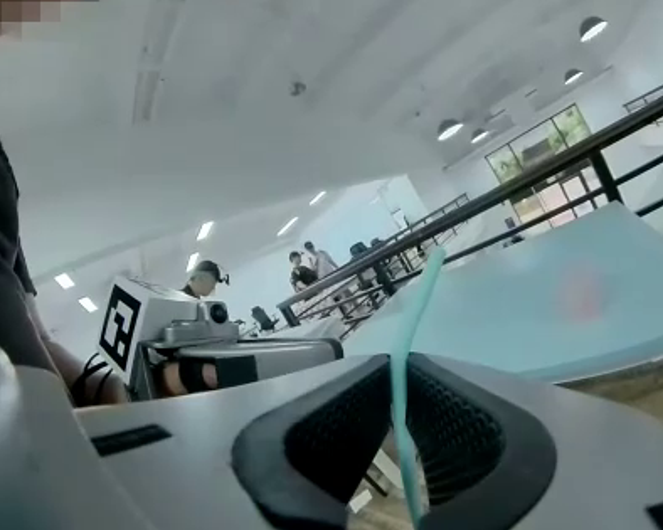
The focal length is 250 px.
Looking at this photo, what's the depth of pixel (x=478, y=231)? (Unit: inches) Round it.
235 in
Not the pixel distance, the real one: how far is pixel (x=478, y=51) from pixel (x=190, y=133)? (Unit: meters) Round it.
5.14 m
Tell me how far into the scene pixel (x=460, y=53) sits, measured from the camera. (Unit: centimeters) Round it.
325 cm
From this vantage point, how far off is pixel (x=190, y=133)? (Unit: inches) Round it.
126 in
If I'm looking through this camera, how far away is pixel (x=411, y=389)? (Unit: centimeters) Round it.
10 cm
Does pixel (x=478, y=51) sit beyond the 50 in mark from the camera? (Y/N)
Y
